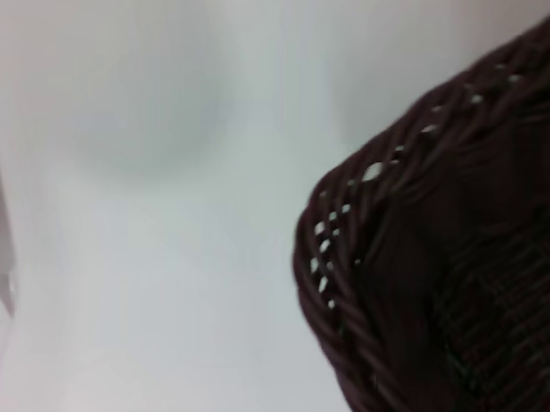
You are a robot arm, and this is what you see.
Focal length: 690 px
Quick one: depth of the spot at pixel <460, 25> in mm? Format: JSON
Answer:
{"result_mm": 287}
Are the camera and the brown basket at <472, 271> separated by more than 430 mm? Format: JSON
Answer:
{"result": false}
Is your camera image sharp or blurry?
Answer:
Somewhat blurry
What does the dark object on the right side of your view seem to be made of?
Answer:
Woven strands, like wicker or plastic
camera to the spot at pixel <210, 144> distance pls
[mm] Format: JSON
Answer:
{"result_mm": 295}
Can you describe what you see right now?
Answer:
A dark brown woven basket with a braided rim fills the right side of the view, against a plain, pale whitish surface.
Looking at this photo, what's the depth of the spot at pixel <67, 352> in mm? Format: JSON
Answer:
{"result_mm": 294}
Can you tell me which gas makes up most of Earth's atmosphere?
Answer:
Nitrogen
